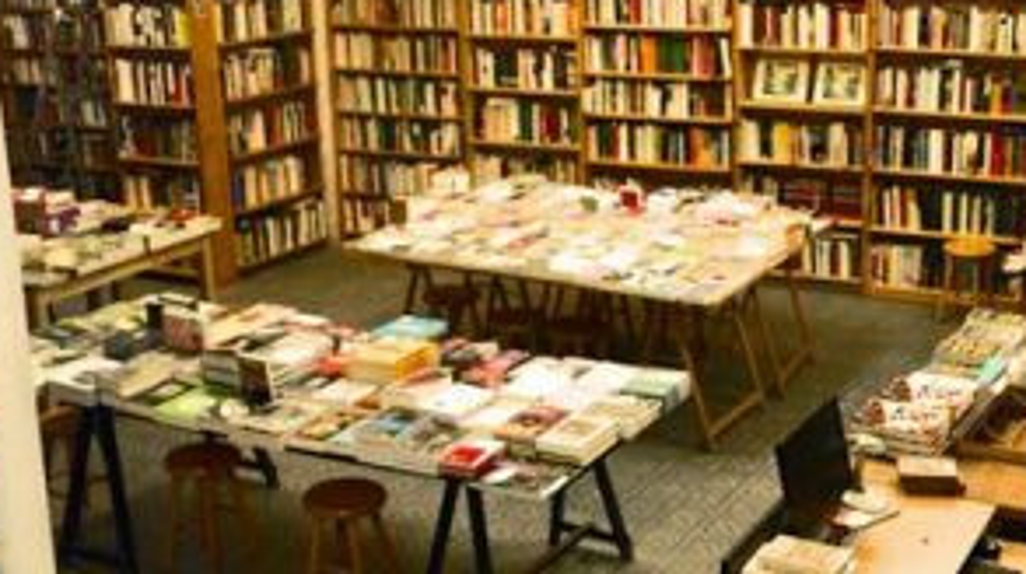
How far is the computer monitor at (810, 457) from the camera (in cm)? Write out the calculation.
Opposite edges: (803, 417), (825, 527)
Real span ≈ 31.1 cm
Span in the image = √((825 − 803)² + (527 − 417)²) = 112 px
Focal length ≈ 1660 px
Distance = focal length × real span / span in the image = 1660 × 31.1 / 112 = 460.9 cm
